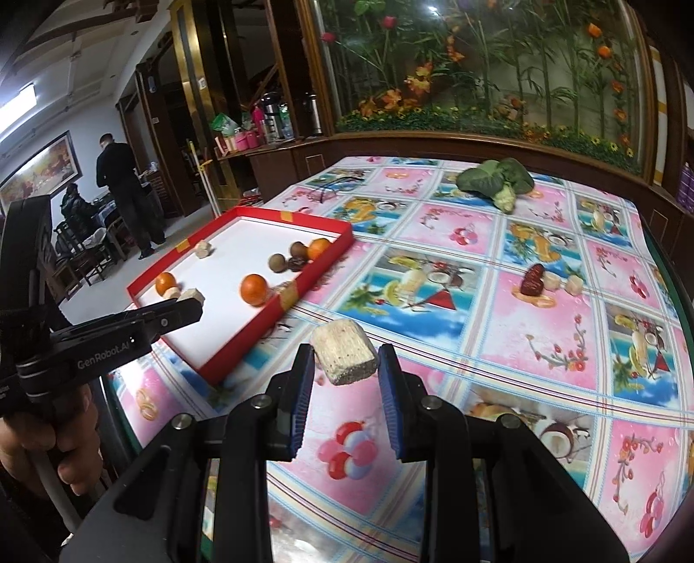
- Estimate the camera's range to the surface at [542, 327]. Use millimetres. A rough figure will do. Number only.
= 197
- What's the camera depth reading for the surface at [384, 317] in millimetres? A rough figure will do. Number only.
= 248
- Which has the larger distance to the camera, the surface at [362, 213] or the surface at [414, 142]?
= surface at [414, 142]
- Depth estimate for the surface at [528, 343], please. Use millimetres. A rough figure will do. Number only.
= 190
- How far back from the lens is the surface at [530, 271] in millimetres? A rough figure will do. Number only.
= 240
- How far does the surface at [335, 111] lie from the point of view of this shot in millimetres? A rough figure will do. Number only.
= 1314
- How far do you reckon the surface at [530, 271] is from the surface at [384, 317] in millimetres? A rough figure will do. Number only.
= 171
